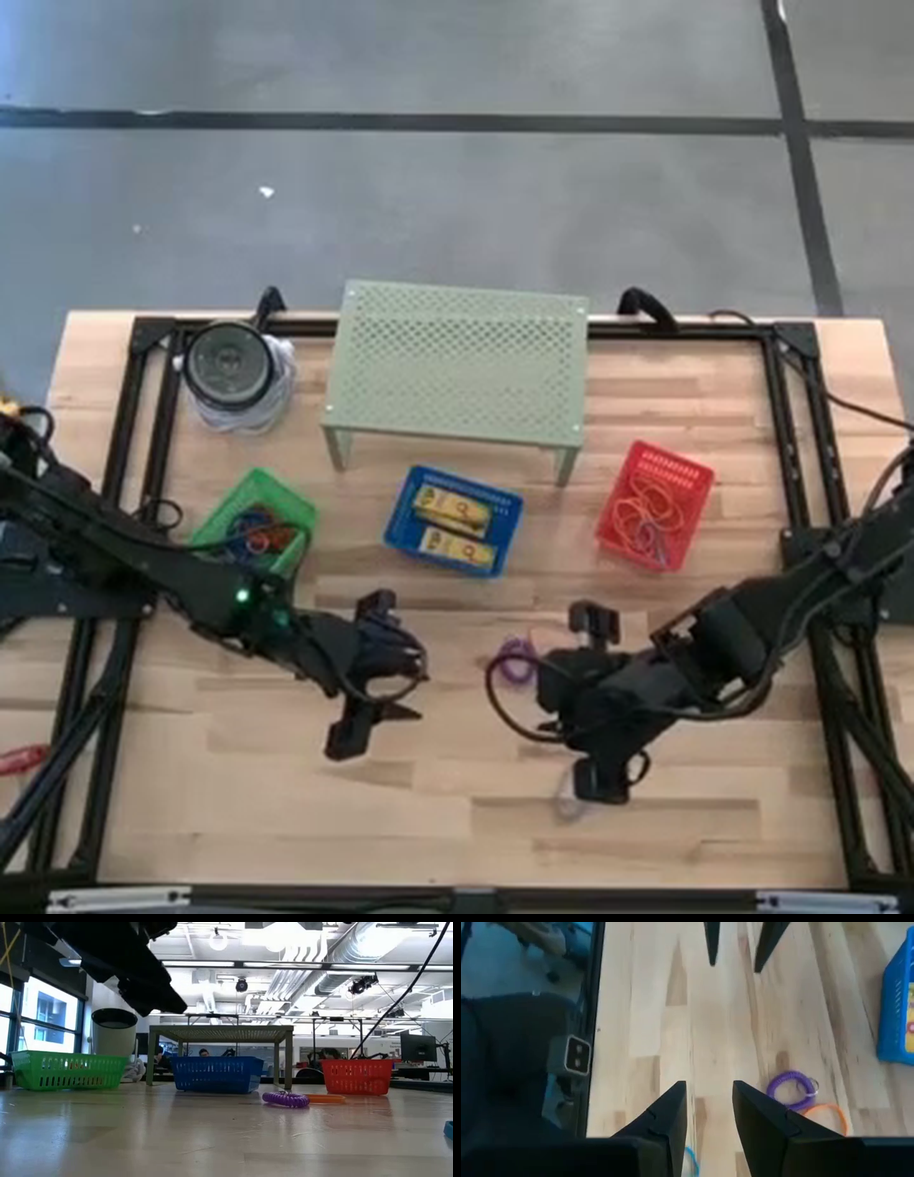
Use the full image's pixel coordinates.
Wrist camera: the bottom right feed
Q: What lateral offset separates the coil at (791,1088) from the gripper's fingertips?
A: 10.8 centimetres right
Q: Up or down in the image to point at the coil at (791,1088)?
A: down
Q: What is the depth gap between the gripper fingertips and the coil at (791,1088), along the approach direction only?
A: roughly 14.2 centimetres
